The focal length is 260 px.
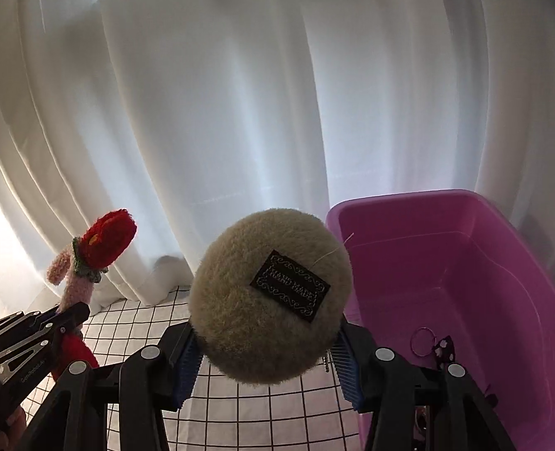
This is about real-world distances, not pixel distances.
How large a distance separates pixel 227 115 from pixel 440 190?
320mm

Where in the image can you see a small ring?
(424, 342)

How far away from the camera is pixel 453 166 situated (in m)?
0.345

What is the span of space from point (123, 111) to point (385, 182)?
17.17 inches

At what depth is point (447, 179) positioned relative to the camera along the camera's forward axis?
35.4 centimetres

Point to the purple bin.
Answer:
[515, 293]

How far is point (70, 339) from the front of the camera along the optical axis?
120 millimetres

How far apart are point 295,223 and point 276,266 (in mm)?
19

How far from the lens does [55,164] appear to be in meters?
0.307

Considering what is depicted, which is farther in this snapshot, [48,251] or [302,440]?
[48,251]

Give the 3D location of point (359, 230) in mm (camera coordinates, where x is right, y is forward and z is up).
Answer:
(117, 352, -6)

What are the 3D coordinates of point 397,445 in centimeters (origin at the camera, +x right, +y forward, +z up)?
(2.8, 3.7, -4.9)

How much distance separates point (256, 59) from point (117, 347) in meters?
0.550

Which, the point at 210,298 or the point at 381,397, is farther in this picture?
the point at 210,298

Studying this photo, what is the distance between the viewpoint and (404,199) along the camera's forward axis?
1.085ft

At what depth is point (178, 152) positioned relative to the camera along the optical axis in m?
0.294

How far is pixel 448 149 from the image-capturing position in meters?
0.323

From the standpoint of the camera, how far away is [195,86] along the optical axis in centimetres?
26.6

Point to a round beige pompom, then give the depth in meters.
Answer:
(265,293), 0.085 meters
